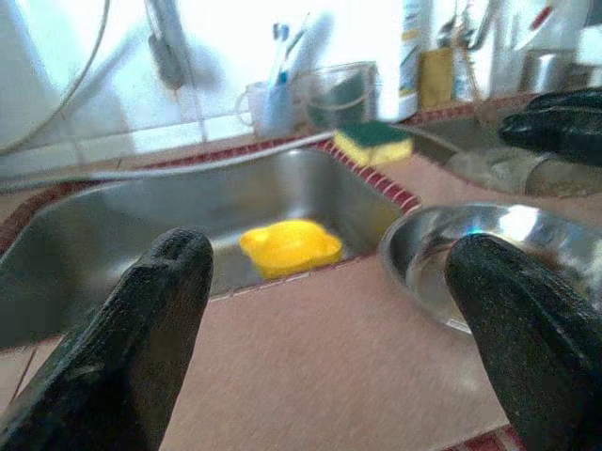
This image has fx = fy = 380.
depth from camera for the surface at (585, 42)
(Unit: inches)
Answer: 25.3 in
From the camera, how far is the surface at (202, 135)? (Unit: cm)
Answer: 60.6 cm
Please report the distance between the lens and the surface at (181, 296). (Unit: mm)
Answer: 79 mm
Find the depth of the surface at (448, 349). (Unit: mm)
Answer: 204 mm
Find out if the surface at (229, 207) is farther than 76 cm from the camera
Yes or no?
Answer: no
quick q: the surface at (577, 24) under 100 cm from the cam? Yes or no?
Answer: yes
